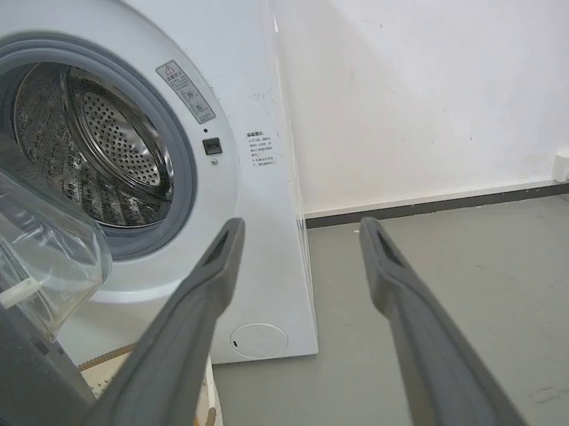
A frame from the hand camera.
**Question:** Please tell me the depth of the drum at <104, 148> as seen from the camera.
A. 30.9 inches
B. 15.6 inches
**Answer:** A. 30.9 inches

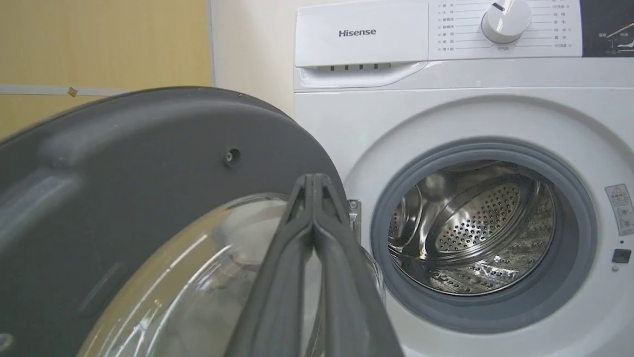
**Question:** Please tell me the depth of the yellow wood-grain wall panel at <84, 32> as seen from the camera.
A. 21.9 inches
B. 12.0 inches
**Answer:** A. 21.9 inches

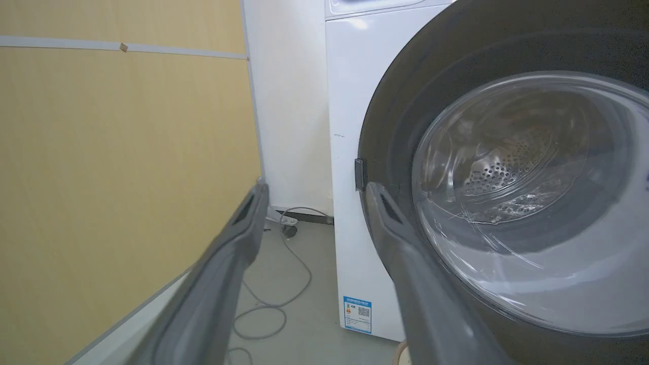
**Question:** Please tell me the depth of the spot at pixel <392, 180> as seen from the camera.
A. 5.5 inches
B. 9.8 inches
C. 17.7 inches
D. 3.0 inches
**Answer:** C. 17.7 inches

